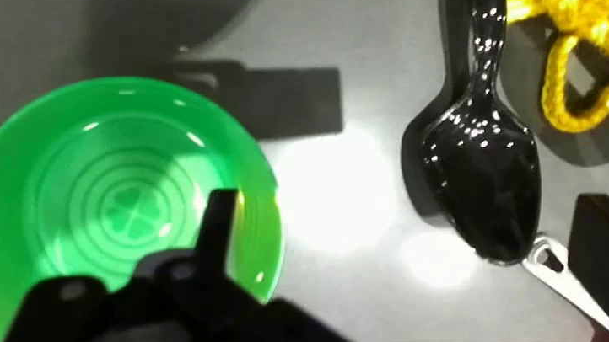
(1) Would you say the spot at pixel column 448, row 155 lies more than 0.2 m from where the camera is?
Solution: Yes
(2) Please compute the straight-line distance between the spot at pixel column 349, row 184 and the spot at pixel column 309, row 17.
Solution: 8.1 cm
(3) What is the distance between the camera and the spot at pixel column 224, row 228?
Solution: 13.4 cm
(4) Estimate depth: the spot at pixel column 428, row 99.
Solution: 29.6 cm
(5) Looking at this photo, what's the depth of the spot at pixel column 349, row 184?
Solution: 29.5 cm
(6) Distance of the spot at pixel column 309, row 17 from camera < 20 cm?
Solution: No
